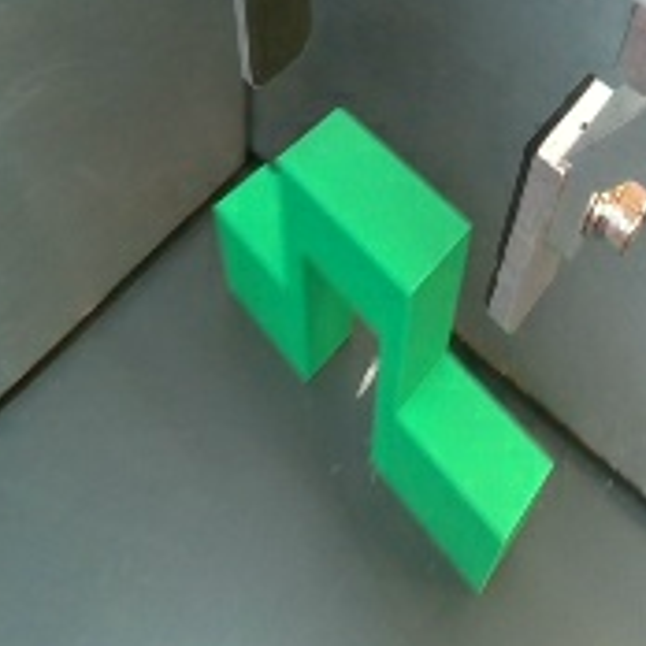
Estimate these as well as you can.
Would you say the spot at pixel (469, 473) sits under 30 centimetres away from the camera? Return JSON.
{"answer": true}

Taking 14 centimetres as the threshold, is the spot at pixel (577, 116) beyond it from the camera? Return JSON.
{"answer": false}

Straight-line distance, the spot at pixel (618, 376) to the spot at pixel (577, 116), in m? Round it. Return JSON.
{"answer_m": 0.16}

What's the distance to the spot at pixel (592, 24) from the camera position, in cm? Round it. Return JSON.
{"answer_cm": 24}

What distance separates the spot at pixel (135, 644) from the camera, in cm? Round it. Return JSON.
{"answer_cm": 23}

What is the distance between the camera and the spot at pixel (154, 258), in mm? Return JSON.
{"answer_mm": 310}

